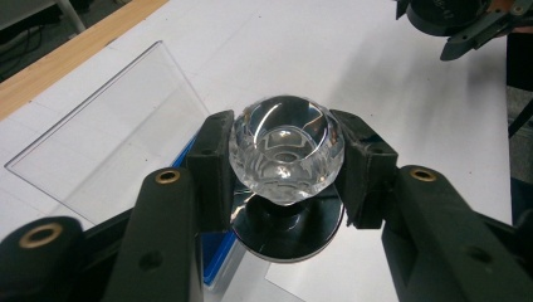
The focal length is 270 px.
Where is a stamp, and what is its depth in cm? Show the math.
Location: (285, 151)
Endpoints: (286, 96), (286, 262)
Size in the image = 262 - 96 = 166 px
True size ≈ 6.4 cm
Distance = focal length × true size / size in the image = 270 × 6.4 / 166 = 10.4 cm
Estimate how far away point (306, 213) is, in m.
0.113
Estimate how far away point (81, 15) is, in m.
1.661
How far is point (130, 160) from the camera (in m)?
0.263
